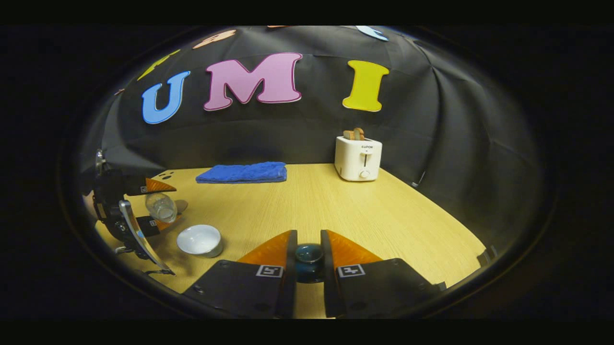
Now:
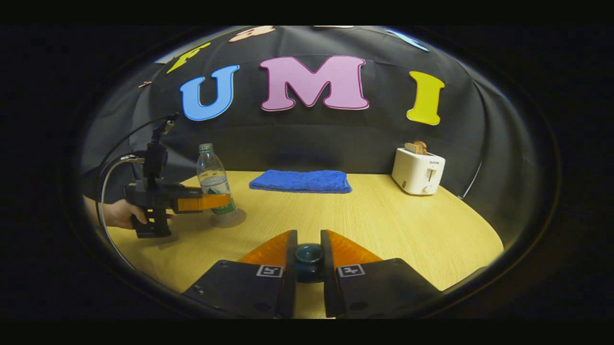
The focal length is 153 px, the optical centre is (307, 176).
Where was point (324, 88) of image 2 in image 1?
[258, 85]
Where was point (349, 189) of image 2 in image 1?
[283, 178]
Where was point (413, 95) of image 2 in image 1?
[350, 83]
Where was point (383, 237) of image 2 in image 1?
[303, 219]
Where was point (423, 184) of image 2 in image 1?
[359, 170]
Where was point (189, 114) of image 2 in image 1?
[147, 119]
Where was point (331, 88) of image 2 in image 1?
[264, 84]
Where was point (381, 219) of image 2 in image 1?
[307, 203]
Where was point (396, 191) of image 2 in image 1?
[333, 178]
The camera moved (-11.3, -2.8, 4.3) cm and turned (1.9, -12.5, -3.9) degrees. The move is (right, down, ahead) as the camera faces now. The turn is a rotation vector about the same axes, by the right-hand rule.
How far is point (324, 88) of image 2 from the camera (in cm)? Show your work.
Match in image 1: (258, 85)
Lens distortion: too large to triangulate
Depth ≈ 47.2 cm
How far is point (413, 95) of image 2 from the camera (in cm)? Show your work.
Match in image 1: (350, 83)
Lens distortion: too large to triangulate
Depth ≈ 42.7 cm
